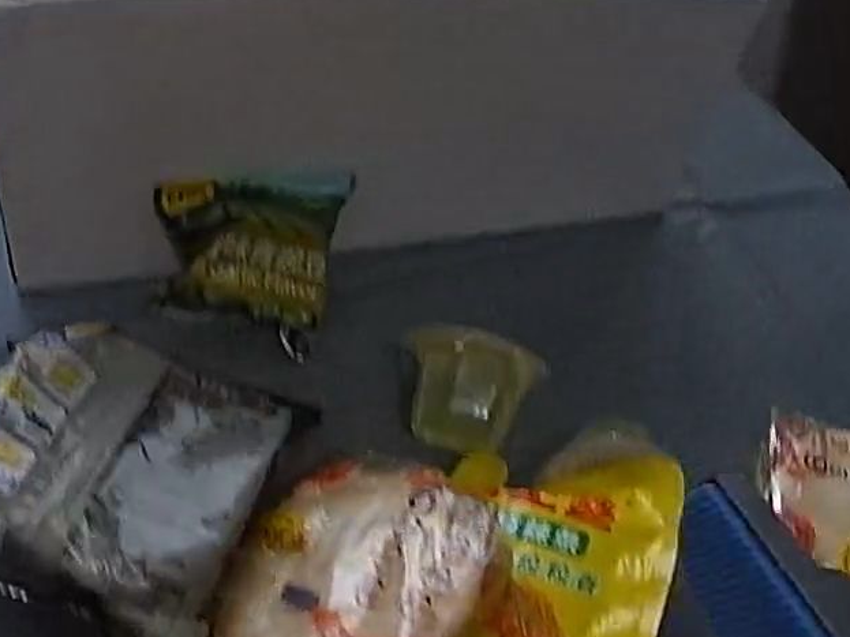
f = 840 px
1. Trading the positions of the silver foil packet at <164, 495> and the jelly cup, which of them, the jelly cup or the silver foil packet at <164, 495>, moves to the right?
the silver foil packet
2. Cutting the photo along a vertical line between the green snack packet at <253, 248> and the jelly cup, which half, left or right, would the green snack packet at <253, 248> end up in?
left
3. Suppose the image is rotated 180 degrees. Which of the silver foil packet at <164, 495> or the jelly cup would end up nearer the bottom edge?
the jelly cup
4. If a scanner read this picture from top to bottom, which of the green snack packet at <253, 248> or the jelly cup would get scanned last?
the jelly cup
5. Held up at the same distance, which would hide a larger area of the wall behind it, the jelly cup or the white box at <356, 100>?
the white box
